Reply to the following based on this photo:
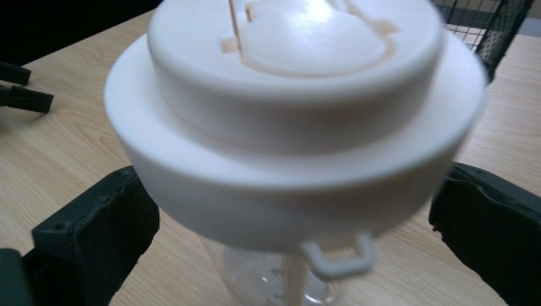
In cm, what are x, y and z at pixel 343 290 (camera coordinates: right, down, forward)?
(4.9, 9.2, 18.4)

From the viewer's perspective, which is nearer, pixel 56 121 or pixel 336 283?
pixel 336 283

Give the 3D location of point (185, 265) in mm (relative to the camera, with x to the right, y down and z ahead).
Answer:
(-61, 82, 199)

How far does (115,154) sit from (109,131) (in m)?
0.043

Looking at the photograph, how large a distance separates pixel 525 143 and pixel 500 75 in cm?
12.6

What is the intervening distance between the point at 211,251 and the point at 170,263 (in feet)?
0.099

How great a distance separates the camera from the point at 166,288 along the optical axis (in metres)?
0.189

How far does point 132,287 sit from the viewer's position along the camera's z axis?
0.190 m

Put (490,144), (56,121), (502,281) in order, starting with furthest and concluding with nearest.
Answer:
(56,121) > (490,144) > (502,281)

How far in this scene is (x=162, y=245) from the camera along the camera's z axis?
210 millimetres

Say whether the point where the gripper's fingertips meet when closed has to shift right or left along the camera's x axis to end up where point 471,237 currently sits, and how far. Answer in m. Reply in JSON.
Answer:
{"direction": "right", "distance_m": 0.044}

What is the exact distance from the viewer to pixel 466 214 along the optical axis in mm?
73

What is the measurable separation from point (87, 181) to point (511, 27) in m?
0.345

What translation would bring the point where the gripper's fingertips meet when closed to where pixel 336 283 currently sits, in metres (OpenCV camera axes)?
(0.036, 0.082, 0.074)

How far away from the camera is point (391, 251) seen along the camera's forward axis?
0.659 feet

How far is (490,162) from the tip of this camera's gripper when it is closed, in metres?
0.238

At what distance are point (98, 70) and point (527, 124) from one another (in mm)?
539

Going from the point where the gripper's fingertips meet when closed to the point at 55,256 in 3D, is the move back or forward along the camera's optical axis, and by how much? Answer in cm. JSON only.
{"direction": "back", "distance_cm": 5.8}

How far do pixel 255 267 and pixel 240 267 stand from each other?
0.036 feet

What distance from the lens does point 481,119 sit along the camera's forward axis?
293 mm

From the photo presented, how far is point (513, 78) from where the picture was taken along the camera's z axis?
34.1 centimetres

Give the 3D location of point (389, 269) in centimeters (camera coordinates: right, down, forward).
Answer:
(8.3, 8.1, 19.2)

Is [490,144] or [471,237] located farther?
[490,144]

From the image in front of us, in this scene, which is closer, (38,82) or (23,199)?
(23,199)

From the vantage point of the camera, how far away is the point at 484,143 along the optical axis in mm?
269

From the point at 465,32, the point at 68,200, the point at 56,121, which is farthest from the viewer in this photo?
the point at 465,32

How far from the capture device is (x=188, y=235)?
0.706 feet
